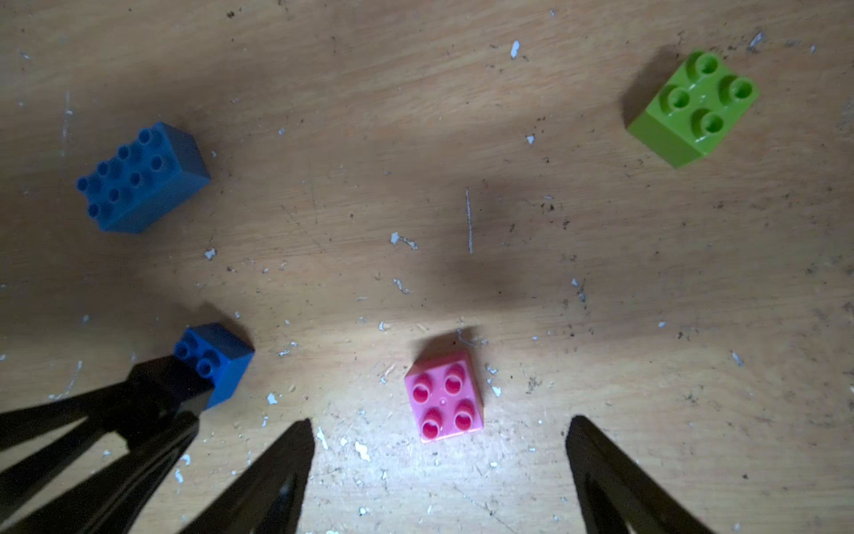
To check whether a tray fits between them, you run a ruler from the dark blue brick at (155, 171) toward the pink square brick at (443, 390). Which way in the picture does it point, left or right?
Answer: right
If a tool must reach the green brick at (704, 99) from the side facing the pink square brick at (443, 390), is that right or left, from the camera's view?
Answer: left
